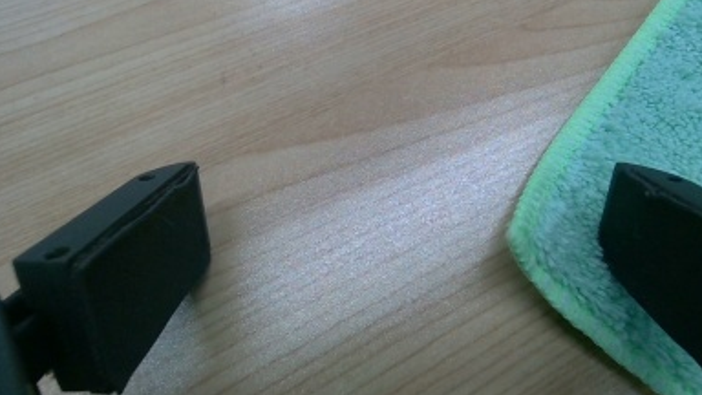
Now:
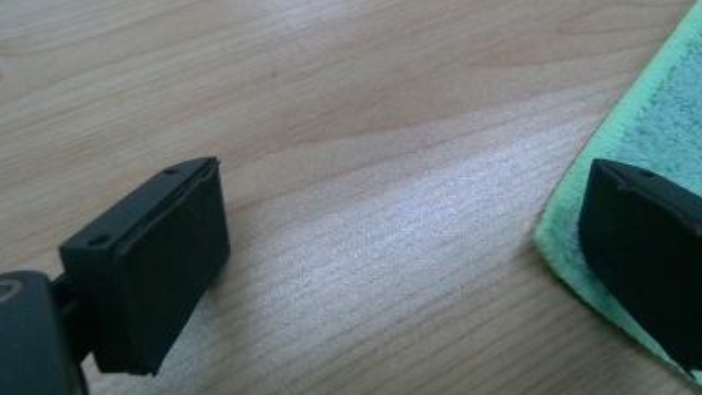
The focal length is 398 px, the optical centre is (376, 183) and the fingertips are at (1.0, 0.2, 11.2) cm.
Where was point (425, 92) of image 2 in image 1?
[380, 95]
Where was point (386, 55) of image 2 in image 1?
[341, 57]
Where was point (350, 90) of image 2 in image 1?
[302, 95]
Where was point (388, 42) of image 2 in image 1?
[343, 44]
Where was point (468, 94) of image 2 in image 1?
[426, 96]
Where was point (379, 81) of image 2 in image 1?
[333, 85]
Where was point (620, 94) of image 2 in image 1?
[585, 91]
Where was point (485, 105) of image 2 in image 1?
[443, 107]
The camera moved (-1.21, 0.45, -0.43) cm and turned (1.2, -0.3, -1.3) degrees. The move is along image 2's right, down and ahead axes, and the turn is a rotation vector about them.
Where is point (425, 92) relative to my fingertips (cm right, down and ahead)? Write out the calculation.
Same point in image 1: (380, 95)
Lens distortion: small
With the camera's turn undone = (380, 95) rotated by (-1.2, 0.3, 1.3) degrees = (384, 104)
Parallax in x = 384 − 425 = -41 px
Pixels from centre = 384 − 376 = 8 px
Depth = (focal length × move right − pixels from centre × move ahead) ÷ parallax = (398 × (-1.21) − 8 × (-0.43)) ÷ (-41) = (-481.58 − (-3.44)) ÷ (-41) = -478.14 ÷ (-41) = 11.7 cm
Right of the camera = (x − centre x) × depth ÷ focal length = (425 − 376) × 11.7 ÷ 398 = 1.4 cm
Down from the camera = (y − centre y) × depth ÷ focal length = (92 − 183) × 11.7 ÷ 398 = -2.7 cm
From the fingertips = (right, down, depth) − fingertips = (1.4, -2.7, 11.7) − (1.0, 0.2, 11.2) = (0.4, -2.9, 0.5) cm
Between the fingers? no
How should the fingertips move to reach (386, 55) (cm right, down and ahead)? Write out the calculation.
Same point in image 1: (341, 57)
Lens distortion: small
With the camera's turn undone = (341, 57) rotated by (-1.2, 0.3, 1.3) degrees = (346, 65)
Parallax in x = 346 − 386 = -40 px
Pixels from centre = 346 − 376 = -30 px
Depth = (focal length × move right − pixels from centre × move ahead) ÷ parallax = (398 × (-1.21) − (-30) × (-0.43)) ÷ (-40) = (-481.58 − 12.9) ÷ (-40) = -494.48 ÷ (-40) = 12.4 cm
Right of the camera = (x − centre x) × depth ÷ focal length = (386 − 376) × 12.4 ÷ 398 = 0.3 cm
Down from the camera = (y − centre y) × depth ÷ focal length = (55 − 183) × 12.4 ÷ 398 = -4.0 cm
From the fingertips = (right, down, depth) − fingertips = (0.3, -4.0, 12.4) − (1.0, 0.2, 11.2) = (-0.7, -4.2, 1.2) cm
Between the fingers? no
